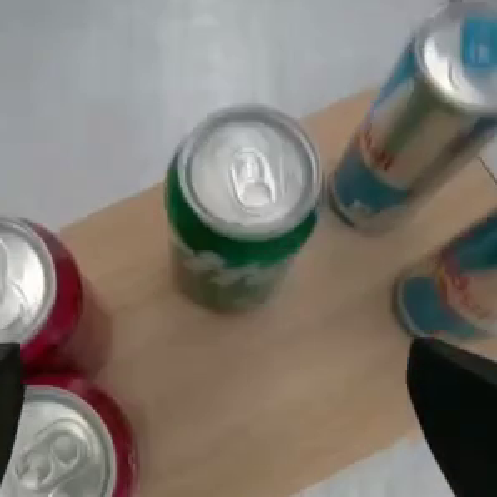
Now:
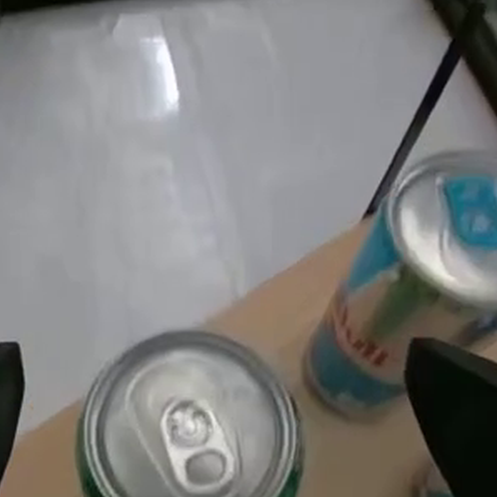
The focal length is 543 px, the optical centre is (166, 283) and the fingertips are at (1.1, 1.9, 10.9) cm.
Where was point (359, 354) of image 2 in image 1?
[373, 161]
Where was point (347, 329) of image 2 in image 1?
[368, 140]
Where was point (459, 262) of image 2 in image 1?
[461, 78]
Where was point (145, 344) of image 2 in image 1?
[221, 114]
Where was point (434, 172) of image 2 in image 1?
[457, 16]
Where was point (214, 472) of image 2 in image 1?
[261, 196]
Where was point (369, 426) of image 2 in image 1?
[371, 237]
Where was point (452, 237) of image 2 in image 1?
[460, 61]
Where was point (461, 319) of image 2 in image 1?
[454, 123]
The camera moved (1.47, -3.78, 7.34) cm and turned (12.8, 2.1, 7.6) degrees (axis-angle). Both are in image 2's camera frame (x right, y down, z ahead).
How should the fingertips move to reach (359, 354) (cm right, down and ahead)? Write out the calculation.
Same point in image 1: (373, 161)
Lens distortion: small
With the camera's turn undone = (373, 161) rotated by (-12.8, -2.1, -7.6) degrees = (336, 261)
Shift in y = 261 − 354 = -93 px
Pixels from centre = 261 − 283 = -22 px
Depth = (focal length × move down − pixels from centre × move ahead) / shift = (543 × (-3.78) − (-22) × 7.34) / (-93) = (-2052.54 − (-161.48)) / (-93) = -1891.06 / (-93) = 20.3 cm
Right of the camera = (x − centre x) × depth / focal length = (359 − 166) × 20.3 / 543 = 7.2 cm
Down from the camera = (y − centre y) × depth / focal length = (354 − 283) × 20.3 / 543 = 2.7 cm
From the fingertips = (right, down, depth) − fingertips = (7.2, 2.7, 20.3) − (1.1, 1.9, 10.9) = (6.1, 0.8, 9.4) cm
Between the fingers? no
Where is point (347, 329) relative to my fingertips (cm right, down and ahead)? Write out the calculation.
Same point in image 1: (368, 140)
Lens distortion: small
With the camera's turn undone = (368, 140) rotated by (-12.8, -2.1, -7.6) degrees = (327, 242)
Shift in y = 242 − 329 = -87 px
Pixels from centre = 242 − 283 = -41 px
Depth = (focal length × move down − pixels from centre × move ahead) / shift = (543 × (-3.78) − (-41) × 7.34) / (-87) = (-2052.54 − (-300.94)) / (-87) = -1751.6 / (-87) = 20.1 cm
Right of the camera = (x − centre x) × depth / focal length = (347 − 166) × 20.1 / 543 = 6.7 cm
Down from the camera = (y − centre y) × depth / focal length = (329 − 283) × 20.1 / 543 = 1.7 cm
From the fingertips = (right, down, depth) − fingertips = (6.7, 1.7, 20.1) − (1.1, 1.9, 10.9) = (5.6, -0.2, 9.2) cm
Between the fingers? no
